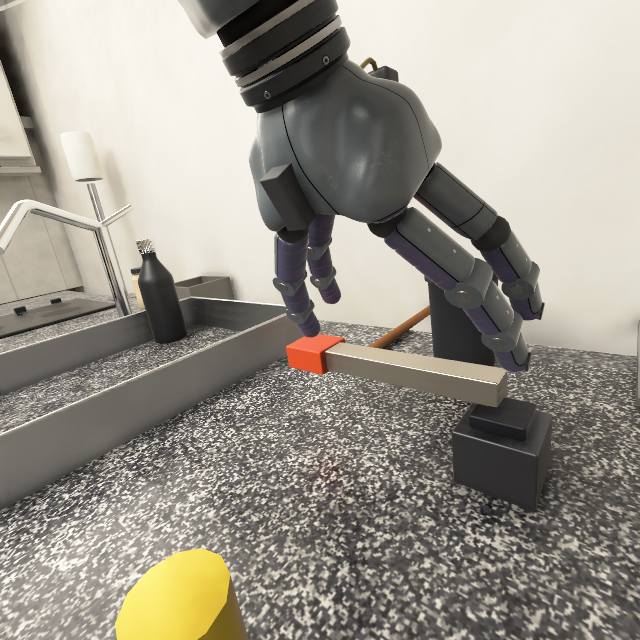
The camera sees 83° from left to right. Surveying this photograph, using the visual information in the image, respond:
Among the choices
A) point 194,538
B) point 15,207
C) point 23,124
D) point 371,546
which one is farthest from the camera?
point 23,124

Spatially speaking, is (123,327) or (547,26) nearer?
(547,26)

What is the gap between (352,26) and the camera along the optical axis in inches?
25.95

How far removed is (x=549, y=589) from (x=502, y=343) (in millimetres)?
148

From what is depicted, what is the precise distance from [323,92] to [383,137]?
0.035 metres

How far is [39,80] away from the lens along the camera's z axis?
1.579 m

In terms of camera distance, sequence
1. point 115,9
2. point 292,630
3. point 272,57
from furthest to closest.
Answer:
point 115,9, point 292,630, point 272,57

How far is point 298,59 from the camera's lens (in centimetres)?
15.9

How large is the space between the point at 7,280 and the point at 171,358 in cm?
170.4

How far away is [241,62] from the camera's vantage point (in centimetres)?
16.2

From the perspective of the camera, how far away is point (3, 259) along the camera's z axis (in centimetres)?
177.3

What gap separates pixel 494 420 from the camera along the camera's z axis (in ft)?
0.893

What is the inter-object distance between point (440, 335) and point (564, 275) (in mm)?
262

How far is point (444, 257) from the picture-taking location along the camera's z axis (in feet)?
0.623

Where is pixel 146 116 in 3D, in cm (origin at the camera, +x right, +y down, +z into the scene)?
(-55.5, -65.0, 115.5)

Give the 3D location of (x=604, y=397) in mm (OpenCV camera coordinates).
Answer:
(302, 82, 384)

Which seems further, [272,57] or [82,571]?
[82,571]

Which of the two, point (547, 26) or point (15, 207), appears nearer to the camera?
point (547, 26)

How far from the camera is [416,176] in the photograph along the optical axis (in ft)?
0.587

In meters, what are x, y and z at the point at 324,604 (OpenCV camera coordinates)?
(0.003, 0.175, 0.222)

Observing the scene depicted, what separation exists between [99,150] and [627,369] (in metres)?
1.749

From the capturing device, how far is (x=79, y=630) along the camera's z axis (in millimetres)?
227

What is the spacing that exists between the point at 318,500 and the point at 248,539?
0.062m
